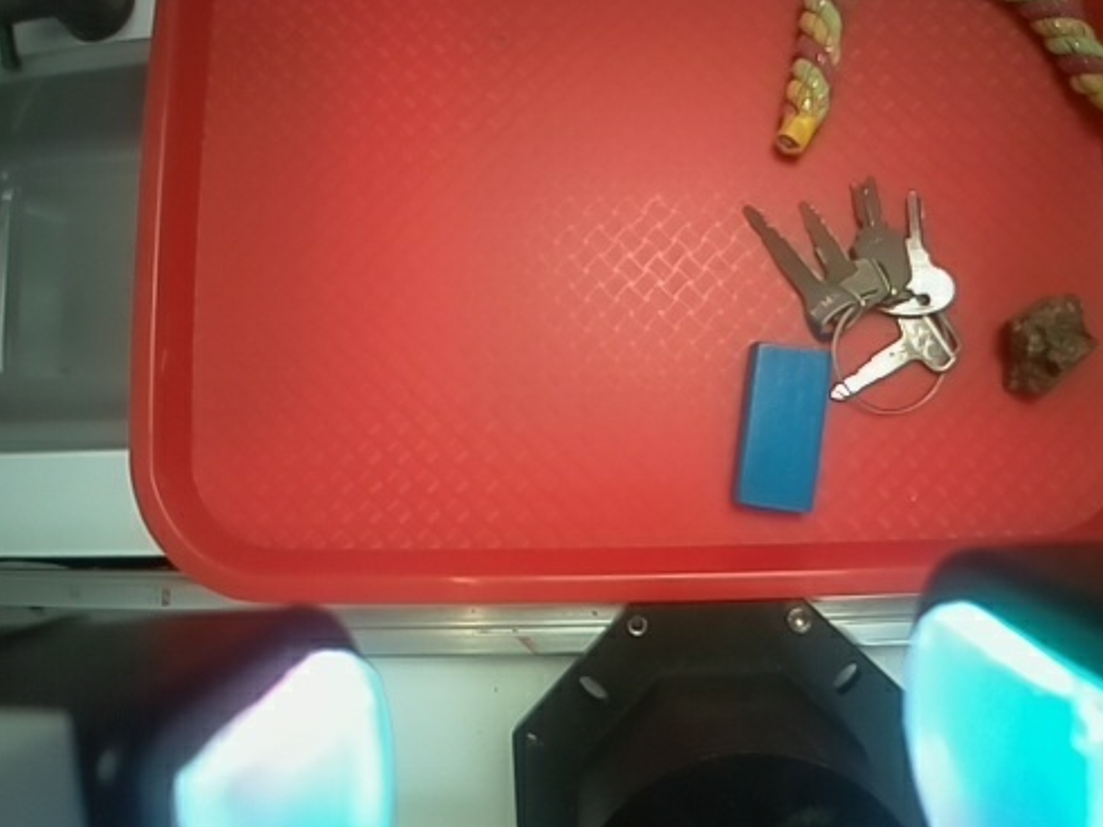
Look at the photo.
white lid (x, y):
Not in the image.
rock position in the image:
(1047, 344)
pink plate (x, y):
Not in frame.
